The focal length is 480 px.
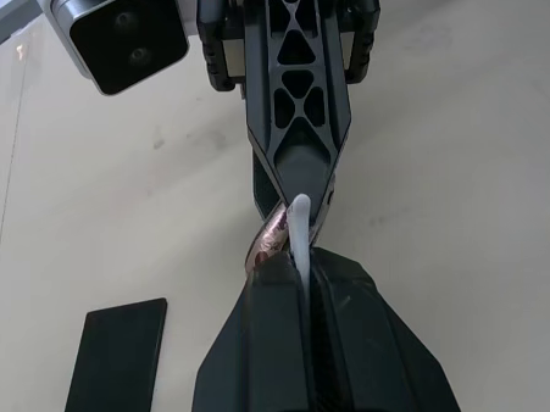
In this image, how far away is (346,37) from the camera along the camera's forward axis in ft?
0.53

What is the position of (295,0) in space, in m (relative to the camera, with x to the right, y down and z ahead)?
(0.006, -0.064, 0.151)

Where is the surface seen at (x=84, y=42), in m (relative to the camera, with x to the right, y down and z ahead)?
(-0.065, -0.056, 0.164)

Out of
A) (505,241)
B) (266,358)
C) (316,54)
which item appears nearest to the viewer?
(266,358)

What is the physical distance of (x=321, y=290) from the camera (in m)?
0.08

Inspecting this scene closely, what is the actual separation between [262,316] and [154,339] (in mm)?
194

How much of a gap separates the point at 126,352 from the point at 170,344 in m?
0.03

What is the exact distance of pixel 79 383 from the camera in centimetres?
24.9

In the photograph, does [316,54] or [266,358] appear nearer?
[266,358]

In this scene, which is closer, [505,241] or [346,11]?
[346,11]

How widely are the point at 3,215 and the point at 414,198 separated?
33.5 centimetres

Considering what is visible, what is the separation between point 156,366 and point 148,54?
0.15 m

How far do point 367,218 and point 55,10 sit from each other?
153 millimetres

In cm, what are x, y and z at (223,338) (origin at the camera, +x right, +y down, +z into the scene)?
(-0.8, 2.0, 7.1)

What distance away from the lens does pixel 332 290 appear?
7.4 cm

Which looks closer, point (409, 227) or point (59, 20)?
point (59, 20)

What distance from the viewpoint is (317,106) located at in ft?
0.44

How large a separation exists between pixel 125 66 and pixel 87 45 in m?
0.02

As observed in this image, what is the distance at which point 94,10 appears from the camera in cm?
15.7

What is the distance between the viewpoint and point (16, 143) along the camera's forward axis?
45.4cm

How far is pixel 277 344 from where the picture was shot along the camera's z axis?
0.06 meters

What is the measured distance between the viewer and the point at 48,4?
16.3 centimetres

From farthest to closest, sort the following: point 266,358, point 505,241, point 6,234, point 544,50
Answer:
point 6,234 > point 544,50 > point 505,241 > point 266,358
